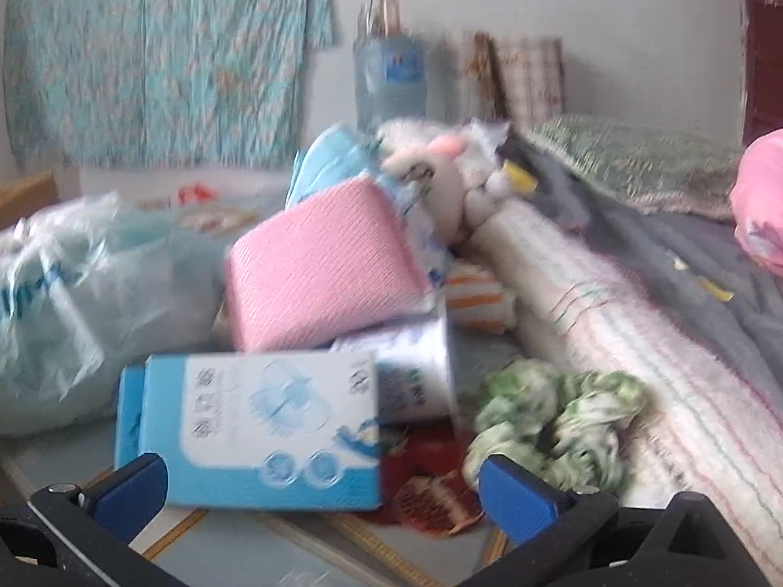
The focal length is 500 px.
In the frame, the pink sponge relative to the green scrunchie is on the left.
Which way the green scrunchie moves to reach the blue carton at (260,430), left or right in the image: left.
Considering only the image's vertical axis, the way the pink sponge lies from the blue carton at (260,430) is up.
